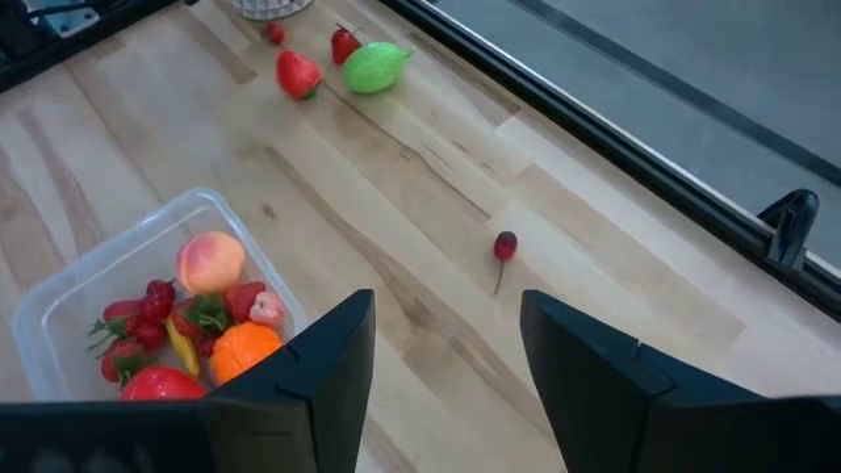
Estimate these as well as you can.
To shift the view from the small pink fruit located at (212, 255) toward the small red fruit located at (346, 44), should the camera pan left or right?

right

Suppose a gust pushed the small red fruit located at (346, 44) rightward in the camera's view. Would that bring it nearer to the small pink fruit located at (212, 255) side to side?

no

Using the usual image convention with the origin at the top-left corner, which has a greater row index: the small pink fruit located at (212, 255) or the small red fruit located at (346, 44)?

the small pink fruit

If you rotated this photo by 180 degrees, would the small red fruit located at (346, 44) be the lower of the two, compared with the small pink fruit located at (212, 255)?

yes

